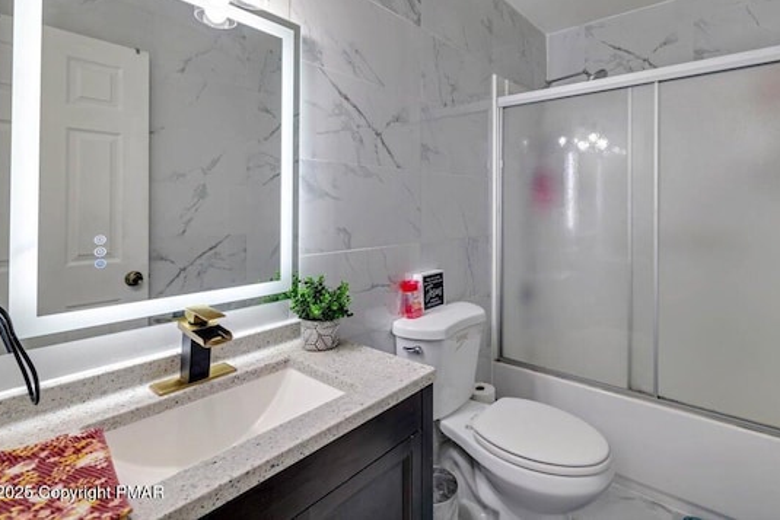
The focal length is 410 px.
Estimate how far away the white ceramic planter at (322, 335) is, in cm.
112.5
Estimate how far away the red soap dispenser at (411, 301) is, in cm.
154.3
